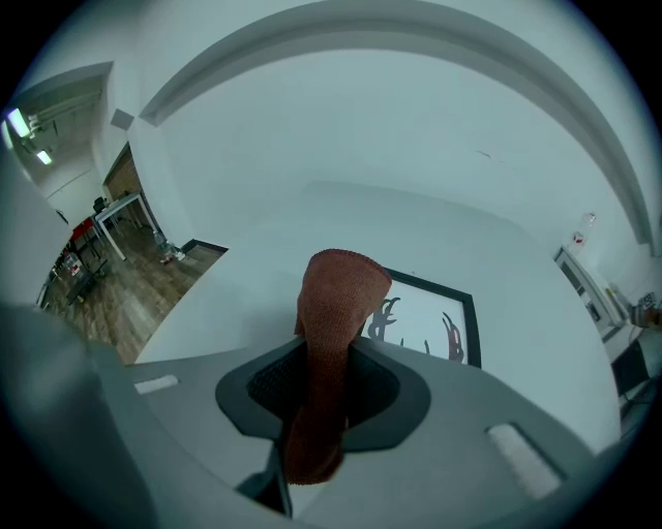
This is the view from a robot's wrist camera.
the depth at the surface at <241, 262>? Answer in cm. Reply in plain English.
The surface at <241, 262> is at a depth of 24.7 centimetres.
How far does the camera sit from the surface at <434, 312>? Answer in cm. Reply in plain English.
From the viewpoint of this photo, the surface at <434, 312> is 17.4 centimetres away.
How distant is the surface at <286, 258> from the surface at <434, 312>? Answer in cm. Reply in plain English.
The actual distance between the surface at <434, 312> and the surface at <286, 258> is close to 23.5 centimetres.
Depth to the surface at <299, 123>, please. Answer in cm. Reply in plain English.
The surface at <299, 123> lies at roughly 54.3 centimetres from the camera.
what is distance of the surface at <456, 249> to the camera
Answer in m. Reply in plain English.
From where the picture was taken, the surface at <456, 249> is about 0.284 metres away.
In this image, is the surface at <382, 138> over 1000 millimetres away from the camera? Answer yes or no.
No.
